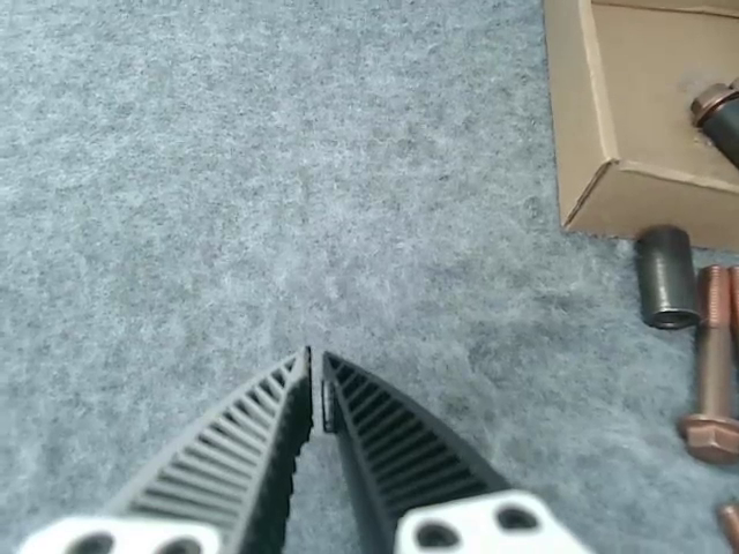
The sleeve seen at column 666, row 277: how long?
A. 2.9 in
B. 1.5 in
B
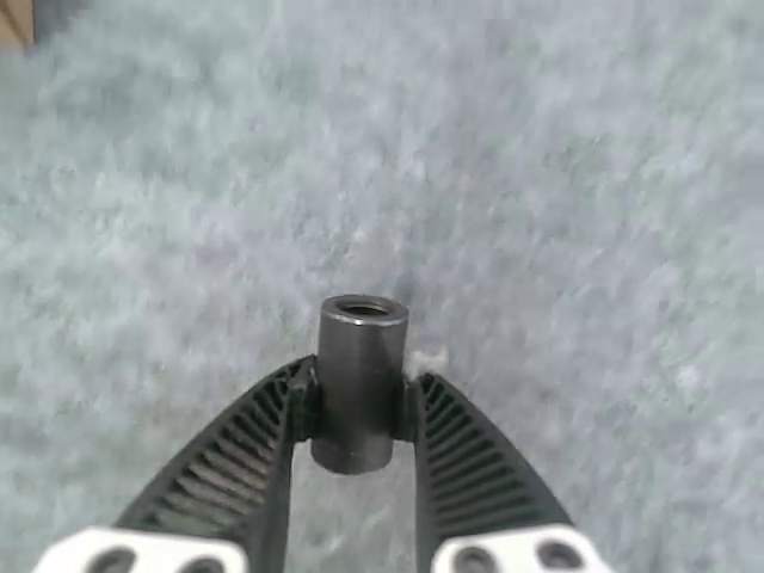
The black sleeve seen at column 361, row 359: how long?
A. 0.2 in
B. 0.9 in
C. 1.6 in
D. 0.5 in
C
